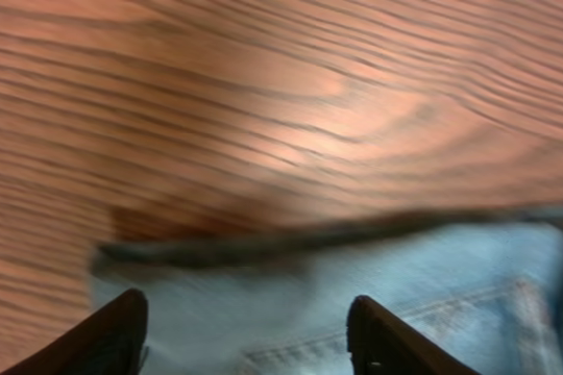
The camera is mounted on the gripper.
- gripper pushed 10 centimetres where it points... still short of the fabric located at (x=472, y=280)?
- No
- Does reaching the fabric located at (x=472, y=280) mean moving the hand left or right?
- The fabric located at (x=472, y=280)? right.
